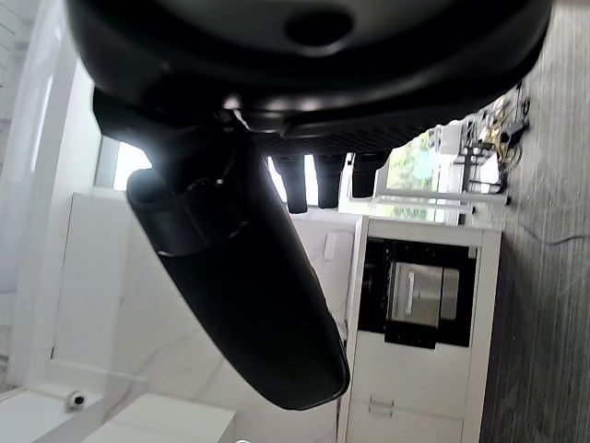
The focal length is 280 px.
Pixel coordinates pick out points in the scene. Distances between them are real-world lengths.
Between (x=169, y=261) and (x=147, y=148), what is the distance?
0.087 feet

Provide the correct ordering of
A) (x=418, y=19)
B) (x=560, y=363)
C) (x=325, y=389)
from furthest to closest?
(x=560, y=363) → (x=325, y=389) → (x=418, y=19)

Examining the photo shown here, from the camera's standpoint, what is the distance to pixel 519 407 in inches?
47.73

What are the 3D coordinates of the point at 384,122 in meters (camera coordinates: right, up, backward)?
(0.019, 0.023, -0.059)

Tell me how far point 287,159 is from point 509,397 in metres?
1.734

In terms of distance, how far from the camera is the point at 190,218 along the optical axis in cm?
6.2

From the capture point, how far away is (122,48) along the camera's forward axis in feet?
0.147

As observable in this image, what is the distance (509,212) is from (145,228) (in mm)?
1723

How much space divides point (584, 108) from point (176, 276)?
145.7cm

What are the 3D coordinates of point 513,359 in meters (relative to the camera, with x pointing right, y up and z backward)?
(1.005, -0.592, -1.278)

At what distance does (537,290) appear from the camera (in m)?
1.147

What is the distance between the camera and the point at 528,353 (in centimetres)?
117.6

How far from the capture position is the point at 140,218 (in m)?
0.063

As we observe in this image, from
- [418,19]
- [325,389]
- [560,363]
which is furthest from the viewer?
[560,363]

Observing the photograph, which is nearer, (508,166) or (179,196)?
(179,196)

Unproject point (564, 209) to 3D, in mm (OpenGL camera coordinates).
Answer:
(1007, 75, -1039)

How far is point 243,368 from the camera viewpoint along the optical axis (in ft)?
0.286

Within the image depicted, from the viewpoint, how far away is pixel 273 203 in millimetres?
69

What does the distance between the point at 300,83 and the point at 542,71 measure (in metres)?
1.730

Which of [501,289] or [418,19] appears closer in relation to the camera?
[418,19]

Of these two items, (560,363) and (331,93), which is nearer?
(331,93)

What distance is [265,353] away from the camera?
0.082 m

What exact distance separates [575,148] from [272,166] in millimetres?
1372
